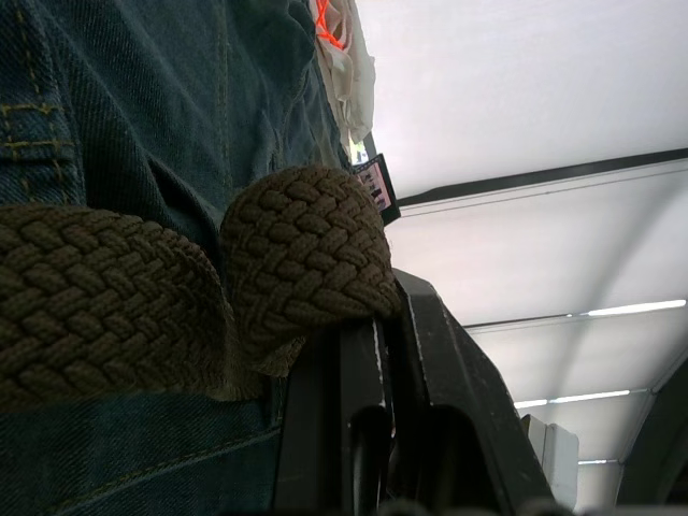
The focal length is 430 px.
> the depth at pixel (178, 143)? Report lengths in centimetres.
About 17.1 cm
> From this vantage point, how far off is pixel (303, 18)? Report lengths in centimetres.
About 34.3 cm
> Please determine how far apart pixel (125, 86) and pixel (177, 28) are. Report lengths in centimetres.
About 5.8 cm
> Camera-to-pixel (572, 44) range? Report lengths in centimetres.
About 92.1 cm
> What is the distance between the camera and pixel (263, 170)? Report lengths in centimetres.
About 25.4 cm
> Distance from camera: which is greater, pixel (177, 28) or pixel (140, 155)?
Pixel (177, 28)
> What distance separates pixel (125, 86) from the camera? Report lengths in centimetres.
About 14.5 cm
